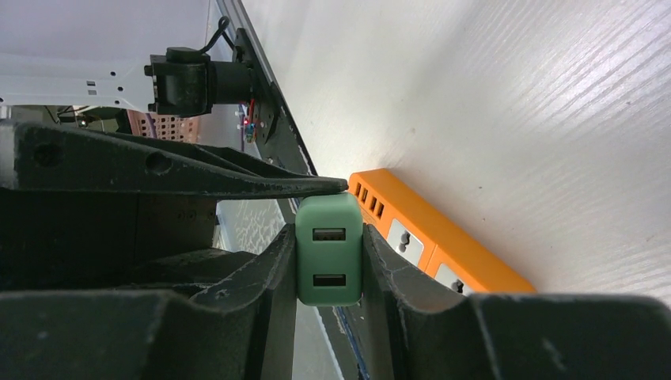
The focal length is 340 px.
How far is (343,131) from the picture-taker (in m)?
0.345

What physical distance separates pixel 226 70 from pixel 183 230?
380 mm

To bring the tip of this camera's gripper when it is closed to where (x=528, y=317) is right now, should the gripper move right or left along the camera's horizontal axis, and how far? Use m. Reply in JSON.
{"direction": "right", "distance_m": 0.021}

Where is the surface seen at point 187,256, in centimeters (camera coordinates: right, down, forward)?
(-7.3, 3.3, 17.2)

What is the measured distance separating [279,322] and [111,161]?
8.5cm

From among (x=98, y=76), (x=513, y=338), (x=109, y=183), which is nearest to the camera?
(x=513, y=338)

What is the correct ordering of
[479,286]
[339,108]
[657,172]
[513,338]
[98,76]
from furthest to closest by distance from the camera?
[98,76] > [339,108] > [479,286] > [657,172] > [513,338]

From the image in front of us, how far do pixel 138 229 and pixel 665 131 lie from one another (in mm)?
228

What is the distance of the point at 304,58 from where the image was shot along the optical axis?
396 millimetres

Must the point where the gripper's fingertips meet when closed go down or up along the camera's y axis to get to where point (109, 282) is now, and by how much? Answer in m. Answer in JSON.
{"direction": "down", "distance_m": 0.018}

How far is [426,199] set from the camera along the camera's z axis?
0.260 metres

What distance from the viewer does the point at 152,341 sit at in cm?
3.2

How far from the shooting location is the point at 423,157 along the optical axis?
0.257 metres

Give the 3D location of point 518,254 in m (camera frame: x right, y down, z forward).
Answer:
(0.110, 0.038, 0.202)

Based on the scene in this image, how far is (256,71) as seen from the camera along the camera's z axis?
0.500 m

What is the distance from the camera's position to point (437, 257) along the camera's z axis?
0.710 ft

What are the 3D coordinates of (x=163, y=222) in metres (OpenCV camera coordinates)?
(-0.081, 0.015, 0.162)

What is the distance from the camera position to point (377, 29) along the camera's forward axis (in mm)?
284

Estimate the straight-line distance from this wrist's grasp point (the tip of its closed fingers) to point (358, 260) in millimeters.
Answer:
25

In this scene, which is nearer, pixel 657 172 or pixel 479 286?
pixel 657 172

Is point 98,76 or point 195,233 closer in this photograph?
point 195,233

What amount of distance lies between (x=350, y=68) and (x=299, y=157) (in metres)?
0.148

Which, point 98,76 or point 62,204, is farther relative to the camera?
point 98,76

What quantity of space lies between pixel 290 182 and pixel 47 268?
3.63 inches

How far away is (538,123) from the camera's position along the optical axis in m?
0.183

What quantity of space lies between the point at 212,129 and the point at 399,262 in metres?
0.801

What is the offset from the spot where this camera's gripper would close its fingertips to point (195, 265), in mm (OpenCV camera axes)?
(-61, 17, 5)
